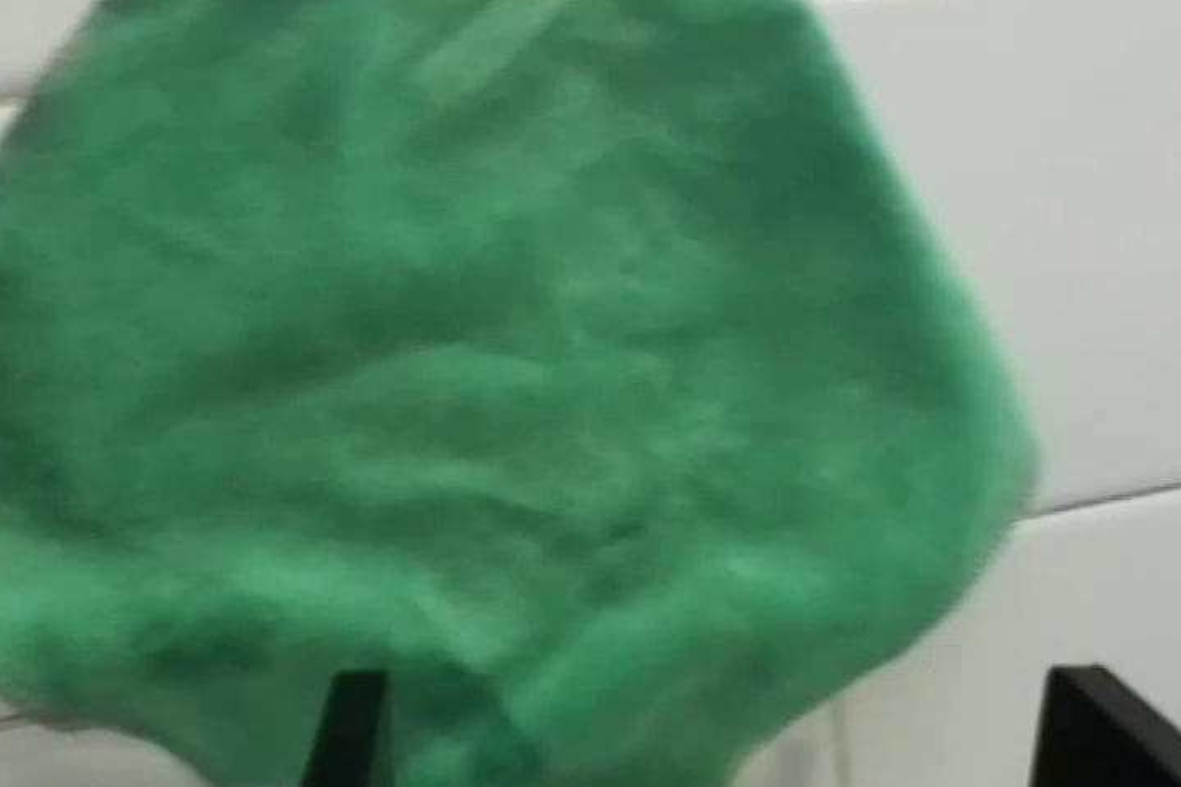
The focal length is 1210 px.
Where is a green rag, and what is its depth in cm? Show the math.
Pixel: (454, 423)
Edge pixels: (37, 86), (872, 670)
Size in pixels = √((872 − 37)² + (670 − 86)²) = 1019 px
Real size ≈ 19.6 cm
Depth = focal length × real size / size in pixels = 1210 × 19.6 / 1019 = 23.3 cm
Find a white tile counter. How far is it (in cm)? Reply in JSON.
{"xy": [1081, 208], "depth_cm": 25.1}
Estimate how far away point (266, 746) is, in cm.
24.4
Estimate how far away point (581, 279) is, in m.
0.239
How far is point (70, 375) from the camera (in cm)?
22.7
